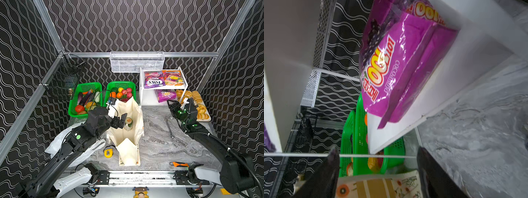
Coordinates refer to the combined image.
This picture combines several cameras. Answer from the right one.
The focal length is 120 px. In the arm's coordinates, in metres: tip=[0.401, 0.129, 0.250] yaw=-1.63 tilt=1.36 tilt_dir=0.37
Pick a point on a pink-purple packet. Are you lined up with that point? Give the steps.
Pink-purple packet: pixel (399, 59)
Where the gripper would land, going straight down: (519, 166)
Gap right in the picture ~ 0.027 m (as if seen from straight overhead; perspective puts the point's pixel left of the landing spot)
Gap up in the picture ~ 0.078 m
Picture right, in the arm's axes = (cos(yaw), sin(yaw)) = (cos(-1.63), sin(-1.63)) = (-0.059, -0.998)
Picture up, in the arm's axes = (-sin(yaw), cos(yaw)) = (0.998, -0.059)
Move = gap right * picture right + gap up * picture up = 0.027 * (-0.059, -0.998) + 0.078 * (0.998, -0.059) = (0.076, -0.032) m
New position = tip + move = (0.401, 0.129) + (0.076, -0.032) = (0.477, 0.097) m
Distance to move = sqrt(0.076**2 + (-0.032)**2) = 0.082 m
Lined up (within 0.02 m)? 0.082 >= 0.02, so no
